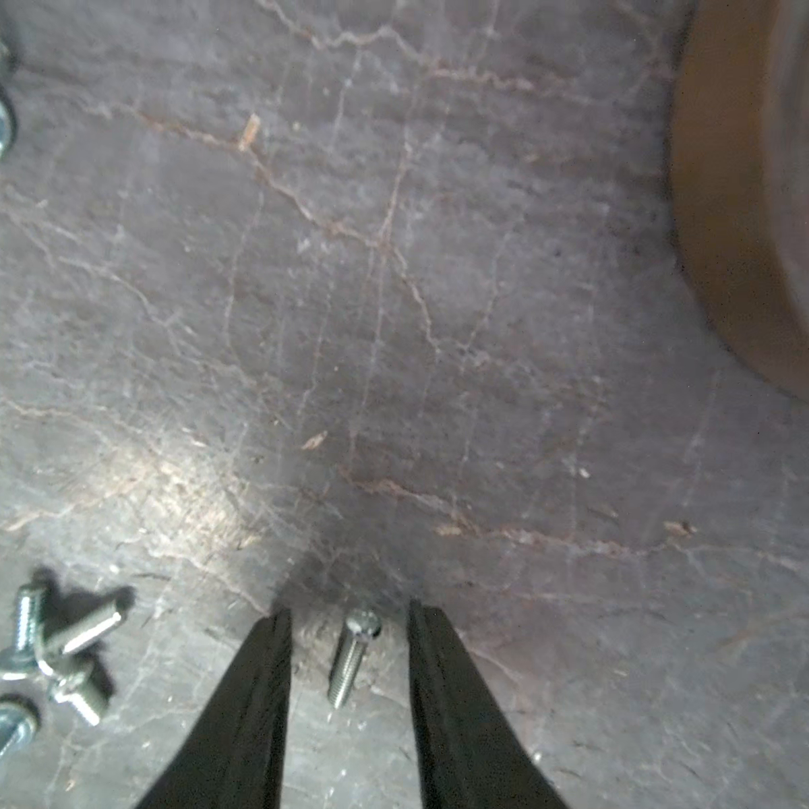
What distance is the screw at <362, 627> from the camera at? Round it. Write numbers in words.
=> Ten centimetres.
